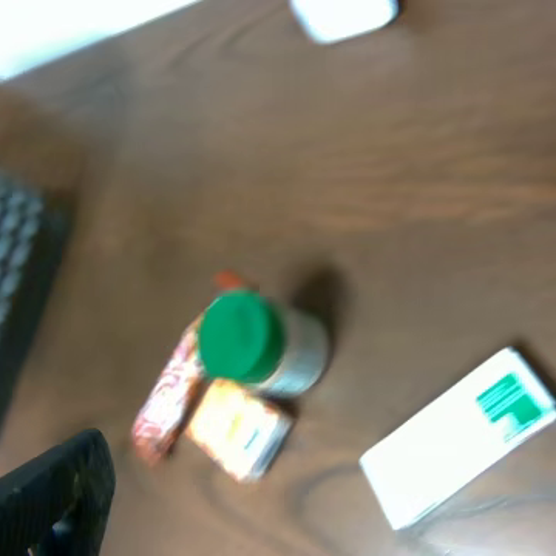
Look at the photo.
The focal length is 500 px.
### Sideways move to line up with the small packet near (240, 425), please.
Close to 90mm to the left.

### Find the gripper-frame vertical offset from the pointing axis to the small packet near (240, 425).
Go 196mm down.

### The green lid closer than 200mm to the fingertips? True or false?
False

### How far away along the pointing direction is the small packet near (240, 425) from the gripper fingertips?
Still 233mm.

